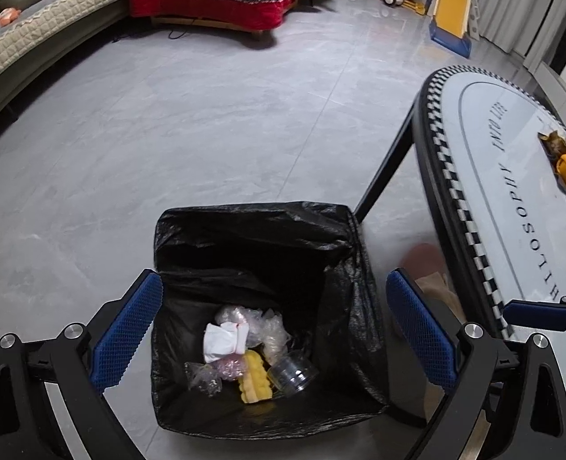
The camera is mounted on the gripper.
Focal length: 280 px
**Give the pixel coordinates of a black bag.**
(261, 226)

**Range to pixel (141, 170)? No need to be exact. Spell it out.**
seven hundred one millimetres

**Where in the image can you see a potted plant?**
no potted plant in this image

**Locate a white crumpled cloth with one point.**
(223, 340)

